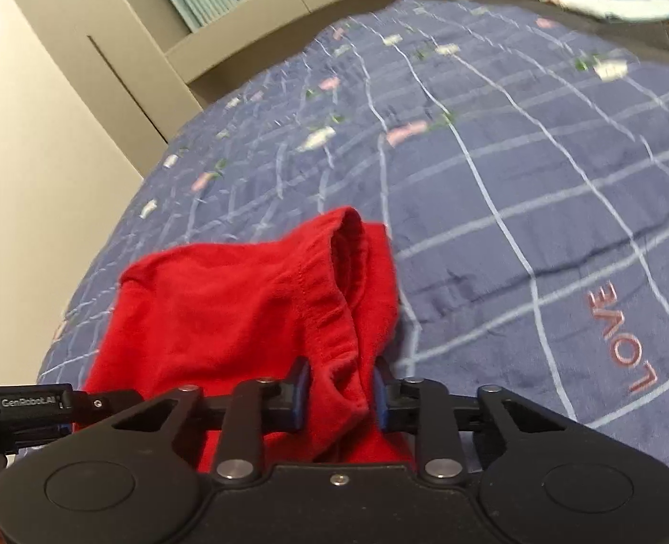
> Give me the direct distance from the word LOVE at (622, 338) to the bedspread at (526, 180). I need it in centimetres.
11.8 cm.
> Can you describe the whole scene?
A bed is covered with a blue spread patterned with white lines and small pink and white flowers. A red cloth item lies on it in the foreground, with the black fingers of a gripper at its near edge. Pale furniture and a light-coloured surface are visible on the left and in the background.
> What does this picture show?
A black two-fingered gripper is at a piece of red fabric lying on a blue bedspread with a white grid pattern.
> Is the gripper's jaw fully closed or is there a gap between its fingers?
There is a gap between its fingers.
